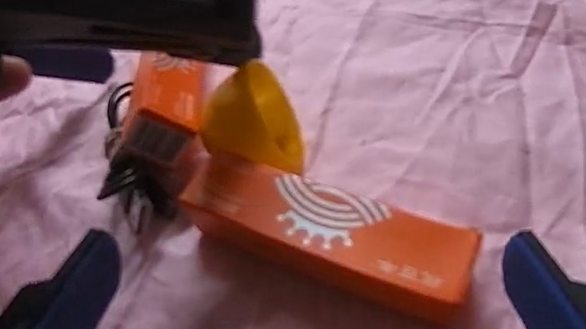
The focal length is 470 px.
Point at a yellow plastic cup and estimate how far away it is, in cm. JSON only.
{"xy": [249, 119], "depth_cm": 16.0}
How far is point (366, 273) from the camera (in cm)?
12.0
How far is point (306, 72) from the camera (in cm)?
21.6
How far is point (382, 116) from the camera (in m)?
0.191
